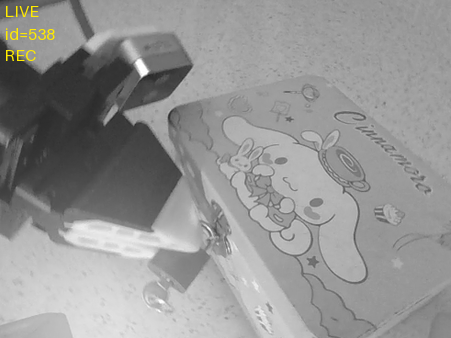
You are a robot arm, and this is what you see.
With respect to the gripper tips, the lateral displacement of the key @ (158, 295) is two inches to the left.
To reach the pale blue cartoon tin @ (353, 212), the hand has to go right.
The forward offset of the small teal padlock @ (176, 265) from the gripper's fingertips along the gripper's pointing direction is three inches.
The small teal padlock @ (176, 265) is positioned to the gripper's left.
